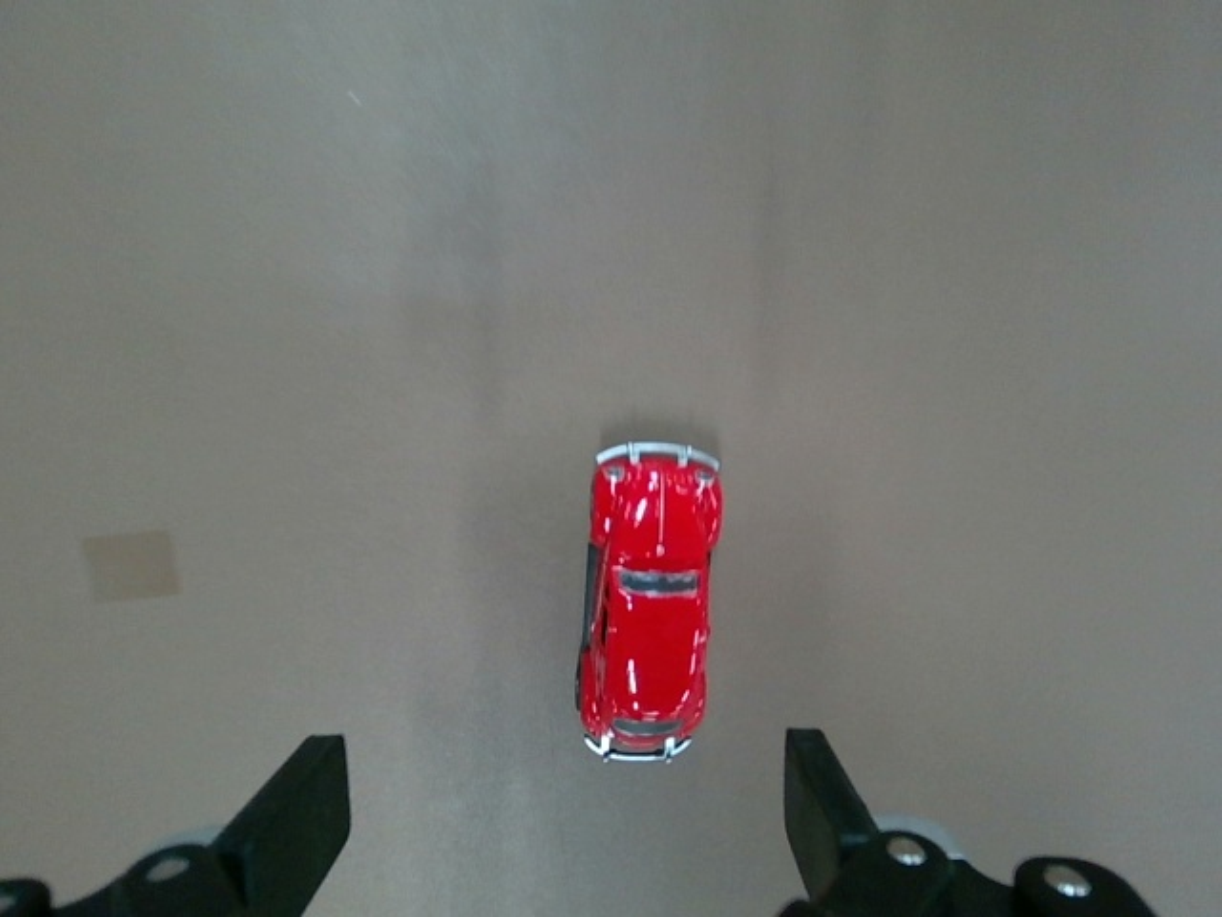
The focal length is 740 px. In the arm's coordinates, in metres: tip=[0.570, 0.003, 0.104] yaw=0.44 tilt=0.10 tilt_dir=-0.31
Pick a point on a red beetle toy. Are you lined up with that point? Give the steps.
Red beetle toy: at (650, 602)
Where the gripper would land: (568, 595)
Gap right in the picture ~ 0.026 m
Gap up in the picture ~ 0.009 m
Picture right, in the arm's axes = (cos(yaw), sin(yaw)) = (cos(0.44), sin(0.44)) = (0.905, 0.426)
Picture up, in the arm's axes = (-sin(yaw), cos(yaw)) = (-0.426, 0.905)
Move = gap right * picture right + gap up * picture up = 0.026 * (0.905, 0.426) + 0.009 * (-0.426, 0.905) = (0.020, 0.019) m
New position = tip + move = (0.570, 0.003) + (0.020, 0.019) = (0.590, 0.022) m
Distance to move = sqrt(0.020**2 + 0.019**2) = 0.028 m
Lined up (within 0.02 m)? 0.028 >= 0.02, so no
